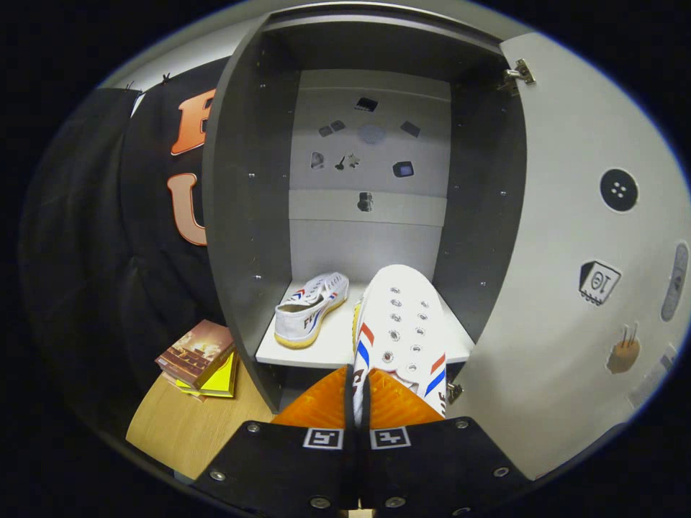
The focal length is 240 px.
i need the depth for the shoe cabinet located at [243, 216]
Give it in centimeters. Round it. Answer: 28 centimeters
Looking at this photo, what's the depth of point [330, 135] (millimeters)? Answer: 450 millimeters
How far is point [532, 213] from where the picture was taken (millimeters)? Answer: 200 millimeters
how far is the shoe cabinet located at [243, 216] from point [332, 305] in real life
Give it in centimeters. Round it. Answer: 23 centimeters
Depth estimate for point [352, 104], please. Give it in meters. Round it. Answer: 0.42 meters
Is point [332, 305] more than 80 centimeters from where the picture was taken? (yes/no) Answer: no
